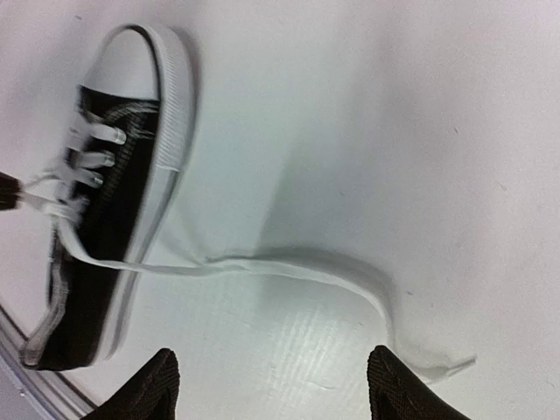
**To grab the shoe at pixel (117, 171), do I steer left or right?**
From what I can see, left.

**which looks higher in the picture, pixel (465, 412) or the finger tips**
The finger tips are higher in the picture.

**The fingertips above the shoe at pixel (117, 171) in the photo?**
No.

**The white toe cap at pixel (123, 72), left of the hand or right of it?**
The answer is left.

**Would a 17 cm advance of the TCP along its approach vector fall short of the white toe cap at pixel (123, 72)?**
no

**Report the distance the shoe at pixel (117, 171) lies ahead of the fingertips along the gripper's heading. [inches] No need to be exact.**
I'd say 4 in.

